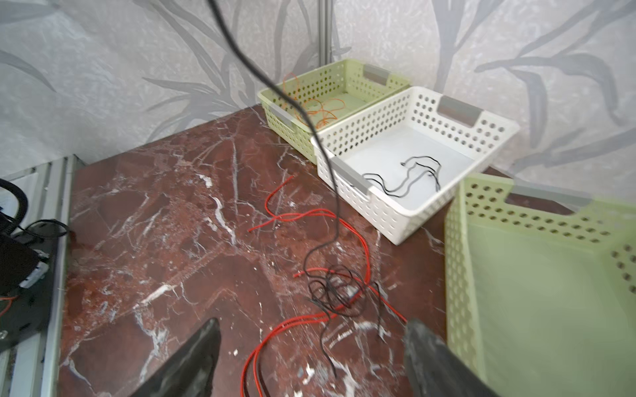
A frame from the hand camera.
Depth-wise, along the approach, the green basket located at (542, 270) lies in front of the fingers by 0.162 m.
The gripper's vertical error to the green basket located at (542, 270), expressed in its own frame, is 0.126 m down.
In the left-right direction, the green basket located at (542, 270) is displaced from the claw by 0.313 m to the right.
